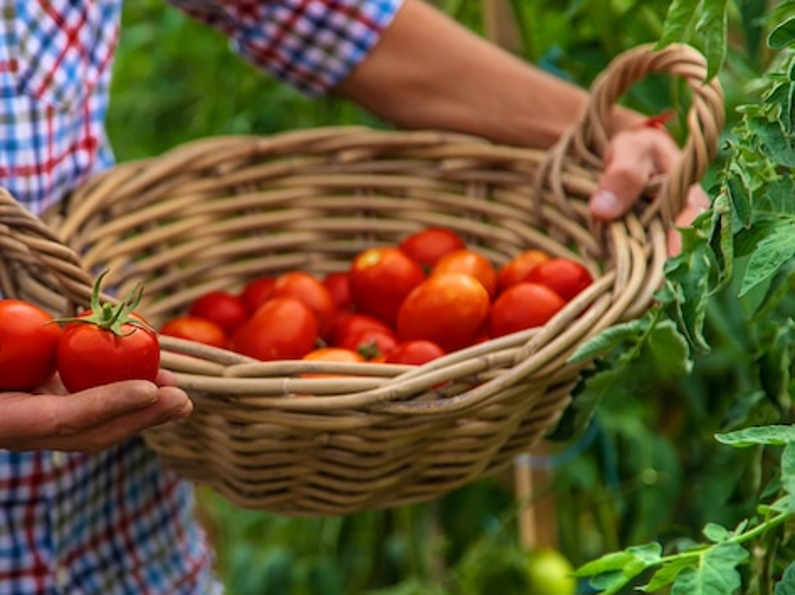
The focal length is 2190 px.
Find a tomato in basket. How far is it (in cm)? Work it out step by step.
Location: (446, 311)
Edges: (397, 325), (489, 298)
Size in the image = sqrt((489 - 397)^2 + (325 - 298)^2) = 96 px
Actual size: about 6.9 cm
Depth = focal length * actual size / size in the image = 2190 * 6.9 / 96 = 157.4 cm
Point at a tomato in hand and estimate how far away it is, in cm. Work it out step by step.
Location: (106, 345)
Edges: (57, 368), (150, 326)
Size in the image = sqrt((150 - 57)^2 + (368 - 326)^2) = 102 px
Actual size: about 6.3 cm
Depth = focal length * actual size / size in the image = 2190 * 6.3 / 102 = 135.3 cm
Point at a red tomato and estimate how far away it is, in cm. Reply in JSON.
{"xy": [7, 345], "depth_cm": 136.8}
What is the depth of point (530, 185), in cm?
168.2
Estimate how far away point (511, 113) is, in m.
1.705
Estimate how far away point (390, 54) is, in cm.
172.1
